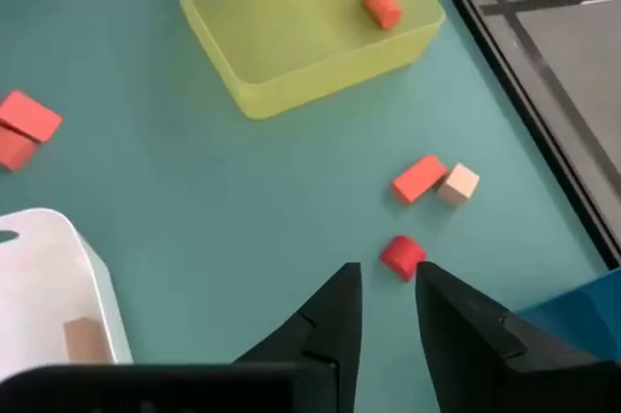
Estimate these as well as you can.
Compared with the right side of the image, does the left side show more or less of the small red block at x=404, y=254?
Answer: Less
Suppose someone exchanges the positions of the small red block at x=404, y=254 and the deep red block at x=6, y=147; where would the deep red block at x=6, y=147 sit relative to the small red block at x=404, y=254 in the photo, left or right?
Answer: Right
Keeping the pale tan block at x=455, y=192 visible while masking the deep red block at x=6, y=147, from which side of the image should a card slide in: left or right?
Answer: Left
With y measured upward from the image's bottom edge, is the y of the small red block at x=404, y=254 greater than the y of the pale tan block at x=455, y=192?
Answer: No
